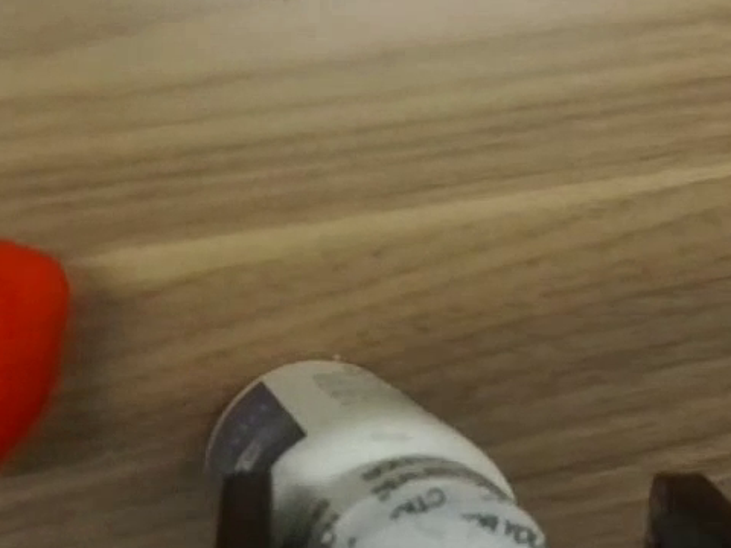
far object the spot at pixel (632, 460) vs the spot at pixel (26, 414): spot at pixel (632, 460)
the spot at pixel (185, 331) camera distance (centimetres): 22.7
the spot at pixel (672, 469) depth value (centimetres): 25.0
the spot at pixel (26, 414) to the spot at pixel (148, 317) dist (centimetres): 3.9
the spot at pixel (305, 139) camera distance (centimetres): 22.8
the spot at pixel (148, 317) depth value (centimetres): 22.5
